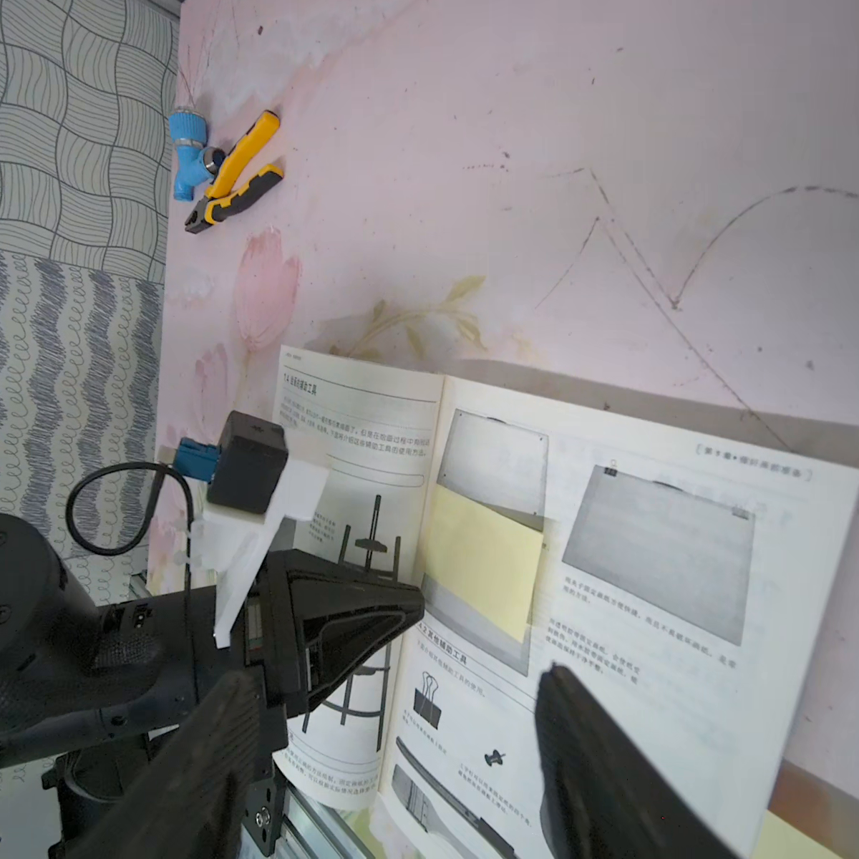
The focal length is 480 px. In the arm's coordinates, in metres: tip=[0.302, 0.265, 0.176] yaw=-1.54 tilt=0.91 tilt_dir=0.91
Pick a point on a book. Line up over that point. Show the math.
Book: at (619, 547)
Spot straight below the gripper: (650, 569)
Gap right in the picture ~ -0.012 m
Gap up in the picture ~ 0.007 m
Picture right, in the arm's axes = (cos(yaw), sin(yaw)) = (cos(-1.54), sin(-1.54)) = (0.031, -1.000)
Picture up, in the arm's axes = (-sin(yaw), cos(yaw)) = (1.000, 0.031)
Move = gap right * picture right + gap up * picture up = -0.012 * (0.031, -1.000) + 0.007 * (1.000, 0.031) = (0.007, 0.012) m
New position = tip + move = (0.302, 0.265) + (0.007, 0.012) = (0.309, 0.277) m
Length of the move = sqrt(0.007**2 + 0.012**2) = 0.014 m
Lined up to begin with (within 0.02 m)? 0.014 < 0.02, so yes
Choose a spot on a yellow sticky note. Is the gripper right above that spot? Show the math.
Yellow sticky note: at (480, 552)
Spot straight below the gripper: (650, 569)
Gap right in the picture ~ -0.083 m
Gap up in the picture ~ -0.003 m
Picture right, in the arm's axes = (cos(yaw), sin(yaw)) = (cos(-1.54), sin(-1.54)) = (0.031, -1.000)
Picture up, in the arm's axes = (-sin(yaw), cos(yaw)) = (1.000, 0.031)
Move = gap right * picture right + gap up * picture up = -0.083 * (0.031, -1.000) + (-0.003) * (1.000, 0.031) = (-0.006, 0.083) m
New position = tip + move = (0.302, 0.265) + (-0.006, 0.083) = (0.296, 0.348) m
Length of the move = sqrt((-0.006)**2 + 0.083**2) = 0.083 m
Lined up (within 0.02 m)? 0.083 >= 0.02, so no
